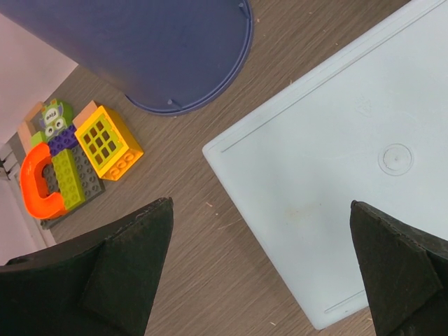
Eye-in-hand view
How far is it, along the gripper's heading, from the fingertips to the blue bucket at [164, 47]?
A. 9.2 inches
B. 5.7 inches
A. 9.2 inches
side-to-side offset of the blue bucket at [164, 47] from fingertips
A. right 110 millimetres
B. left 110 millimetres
B. left 110 millimetres
